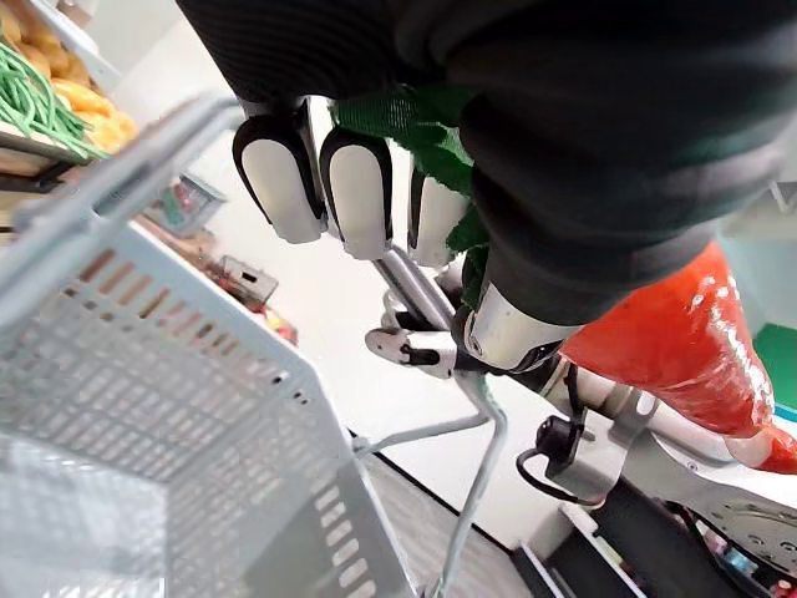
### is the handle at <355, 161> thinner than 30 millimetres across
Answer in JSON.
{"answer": true}

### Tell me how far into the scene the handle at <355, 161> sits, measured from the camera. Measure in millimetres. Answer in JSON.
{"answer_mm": 99}

